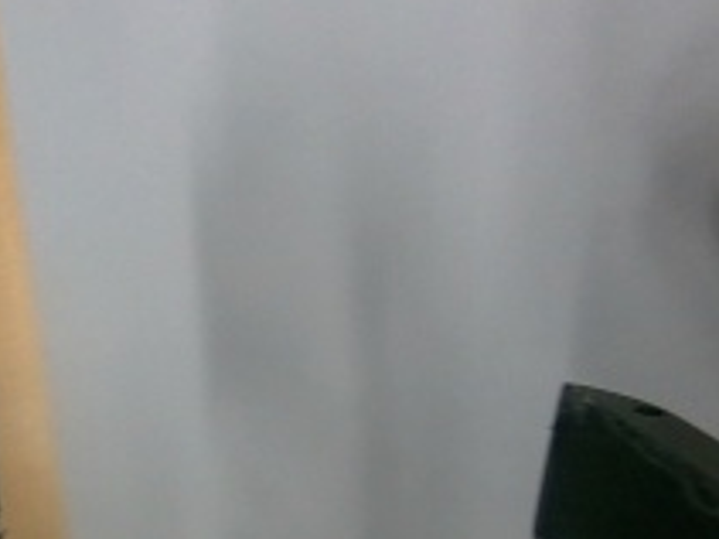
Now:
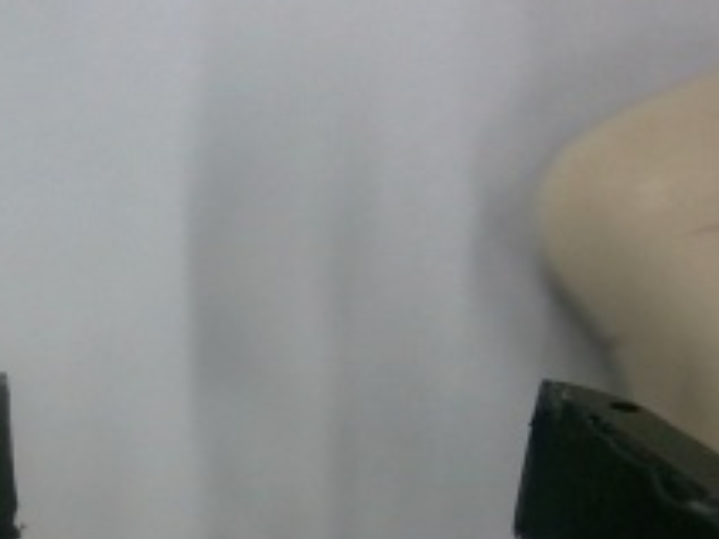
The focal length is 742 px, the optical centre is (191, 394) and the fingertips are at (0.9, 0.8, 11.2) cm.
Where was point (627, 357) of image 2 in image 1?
out of view
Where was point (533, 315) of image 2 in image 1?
[712, 278]
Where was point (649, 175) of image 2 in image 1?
out of view
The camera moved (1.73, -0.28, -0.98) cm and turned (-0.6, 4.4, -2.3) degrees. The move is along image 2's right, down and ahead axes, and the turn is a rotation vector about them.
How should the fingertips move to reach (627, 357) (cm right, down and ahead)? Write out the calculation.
Same point in image 1: out of view, so can't triangulate
Estimated depth ~ 15.1 cm
Right of the camera = (x - centre x) * depth / focal length = (627 - 191) * 15.1 / 742 = 8.9 cm
Down from the camera = (y - centre y) * depth / focal length = (357 - 394) * 15.1 / 742 = -0.8 cm
Offset = (right, down, depth) - fingertips = (8.9, -0.8, 15.1) - (0.9, 0.8, 11.2) = (8.0, -1.6, 3.9) cm
Between the fingers? no
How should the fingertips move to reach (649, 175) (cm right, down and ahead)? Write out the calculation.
Same point in image 1: out of view, so can't triangulate
Estimated depth ~ 14.2 cm
Right of the camera = (x - centre x) * depth / focal length = (649 - 191) * 14.2 / 742 = 8.8 cm
Down from the camera = (y - centre y) * depth / focal length = (175 - 394) * 14.2 / 742 = -4.2 cm
Offset = (right, down, depth) - fingertips = (8.8, -4.2, 14.2) - (0.9, 0.8, 11.2) = (7.9, -5.0, 3.0) cm
Between the fingers? no
